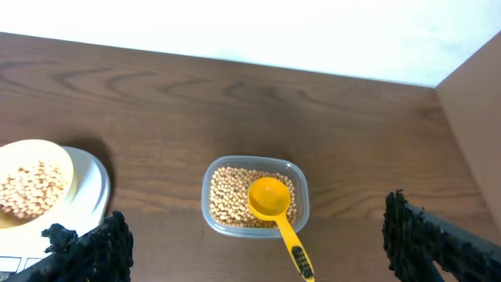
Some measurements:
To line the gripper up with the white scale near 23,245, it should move 30.3 cm left and 19.9 cm down.
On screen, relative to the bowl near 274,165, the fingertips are lower.
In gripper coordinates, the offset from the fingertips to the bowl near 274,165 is 4.1 cm right, 13.9 cm down and 28.8 cm forward.
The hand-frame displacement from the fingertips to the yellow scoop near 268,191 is 3.1 cm right, 16.6 cm down and 25.4 cm forward.
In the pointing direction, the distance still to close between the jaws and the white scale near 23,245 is 17.5 cm.
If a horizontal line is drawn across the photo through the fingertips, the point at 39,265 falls below it.
